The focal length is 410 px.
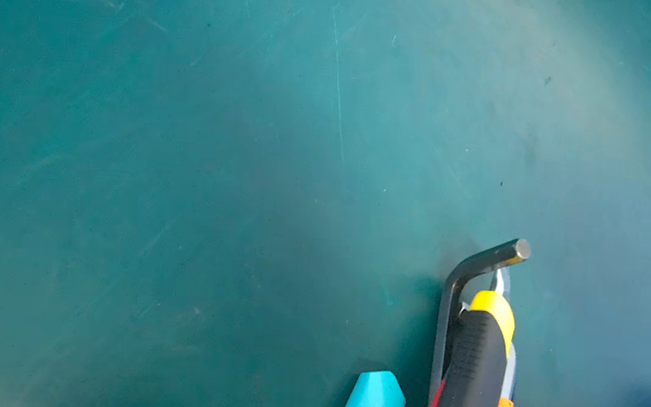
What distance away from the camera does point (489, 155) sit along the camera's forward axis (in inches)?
8.97

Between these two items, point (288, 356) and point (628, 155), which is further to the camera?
point (628, 155)

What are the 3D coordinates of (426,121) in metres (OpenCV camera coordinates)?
(0.051, -0.036, 0.215)

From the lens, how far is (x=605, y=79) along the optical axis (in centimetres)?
30.2

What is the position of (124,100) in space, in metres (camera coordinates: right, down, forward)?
(-0.072, -0.033, 0.153)

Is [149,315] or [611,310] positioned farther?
[611,310]

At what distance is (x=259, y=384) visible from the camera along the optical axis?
14.0cm

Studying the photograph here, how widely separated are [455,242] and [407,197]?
33mm

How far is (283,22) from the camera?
19.5 centimetres

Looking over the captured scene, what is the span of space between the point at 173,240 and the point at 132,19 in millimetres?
81

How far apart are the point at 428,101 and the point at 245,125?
0.100 meters

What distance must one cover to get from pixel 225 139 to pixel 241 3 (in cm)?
6.0

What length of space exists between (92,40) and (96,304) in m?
0.089

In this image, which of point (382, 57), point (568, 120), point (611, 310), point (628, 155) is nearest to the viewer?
point (382, 57)

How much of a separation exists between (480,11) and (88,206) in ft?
0.768

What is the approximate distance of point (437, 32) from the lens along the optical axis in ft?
0.781

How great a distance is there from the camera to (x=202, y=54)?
17.3 centimetres

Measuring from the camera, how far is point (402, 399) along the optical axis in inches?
6.01

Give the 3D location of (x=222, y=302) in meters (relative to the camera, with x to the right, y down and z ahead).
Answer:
(-0.037, 0.035, 0.144)

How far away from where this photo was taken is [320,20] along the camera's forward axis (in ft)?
0.672

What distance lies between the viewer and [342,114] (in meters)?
0.193

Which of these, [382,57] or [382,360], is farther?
[382,57]

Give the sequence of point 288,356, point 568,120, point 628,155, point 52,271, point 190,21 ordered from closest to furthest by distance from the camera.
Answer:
point 52,271
point 288,356
point 190,21
point 568,120
point 628,155
